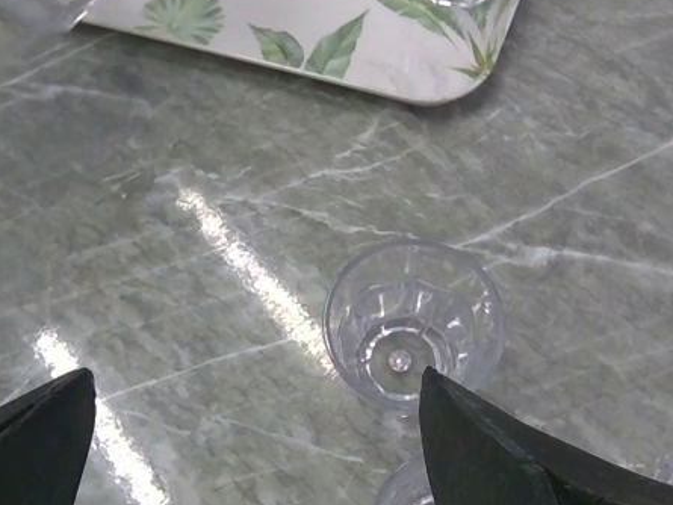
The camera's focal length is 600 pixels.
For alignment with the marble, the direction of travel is left.
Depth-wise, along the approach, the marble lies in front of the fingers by 25.6 cm.
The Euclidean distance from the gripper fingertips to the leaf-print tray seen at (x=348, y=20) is 37.7 cm.
